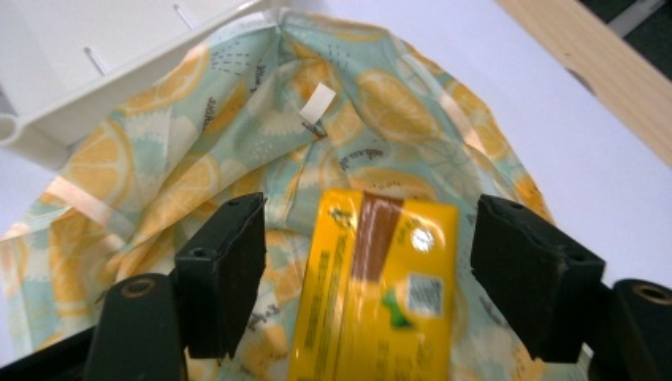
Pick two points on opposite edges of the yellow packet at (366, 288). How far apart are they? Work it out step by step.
Actual size ~ 4.0 cm
Opposite edges: (304, 283), (451, 296)
Size in the image = sqrt((451 - 304)**2 + (296 - 283)**2) = 148 px
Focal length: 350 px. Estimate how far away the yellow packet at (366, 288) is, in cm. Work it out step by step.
Depth = focal length * actual size / size in the image = 350 * 4.0 / 148 = 9.5 cm
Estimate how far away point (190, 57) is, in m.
0.153
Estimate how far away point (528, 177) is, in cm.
18.8
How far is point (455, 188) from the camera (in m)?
0.183
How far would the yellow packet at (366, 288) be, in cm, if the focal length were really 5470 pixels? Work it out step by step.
Depth = focal length * actual size / size in the image = 5470 * 4.0 / 148 = 147.8 cm
